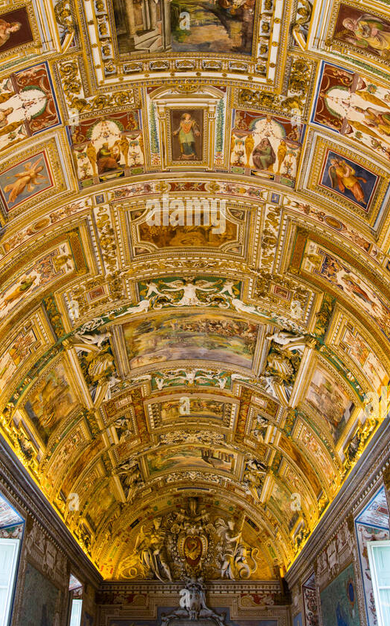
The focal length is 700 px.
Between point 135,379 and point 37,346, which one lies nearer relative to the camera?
point 37,346

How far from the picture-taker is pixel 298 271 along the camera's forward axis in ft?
51.4

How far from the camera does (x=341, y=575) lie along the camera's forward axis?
19031 millimetres

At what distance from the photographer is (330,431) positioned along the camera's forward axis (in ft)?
62.6

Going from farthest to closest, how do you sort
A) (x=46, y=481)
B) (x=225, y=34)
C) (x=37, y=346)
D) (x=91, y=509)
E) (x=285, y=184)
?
(x=91, y=509) > (x=46, y=481) > (x=37, y=346) > (x=285, y=184) > (x=225, y=34)

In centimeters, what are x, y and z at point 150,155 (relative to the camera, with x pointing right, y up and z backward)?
(-86, 306, -1335)

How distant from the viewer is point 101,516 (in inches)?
1076

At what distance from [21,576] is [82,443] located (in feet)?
17.7

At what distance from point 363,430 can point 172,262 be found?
19.4ft

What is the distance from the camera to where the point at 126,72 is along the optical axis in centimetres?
1157

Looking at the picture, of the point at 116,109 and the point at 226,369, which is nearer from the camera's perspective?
the point at 116,109

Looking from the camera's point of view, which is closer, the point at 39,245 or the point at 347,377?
the point at 39,245

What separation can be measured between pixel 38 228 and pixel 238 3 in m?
5.82

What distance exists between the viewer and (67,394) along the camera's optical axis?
19.1 meters

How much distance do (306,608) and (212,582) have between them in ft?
18.6

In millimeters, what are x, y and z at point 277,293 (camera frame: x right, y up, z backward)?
(1952, 481, -16680)

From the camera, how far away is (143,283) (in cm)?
1705

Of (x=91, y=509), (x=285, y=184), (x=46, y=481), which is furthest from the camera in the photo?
(x=91, y=509)

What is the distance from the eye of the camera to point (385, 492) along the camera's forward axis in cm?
1473

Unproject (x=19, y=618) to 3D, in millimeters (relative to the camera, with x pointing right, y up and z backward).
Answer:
(-4000, -6927, -16575)

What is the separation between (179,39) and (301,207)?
4364 millimetres

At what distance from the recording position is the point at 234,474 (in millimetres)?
27908

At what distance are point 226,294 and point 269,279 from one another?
1.62m
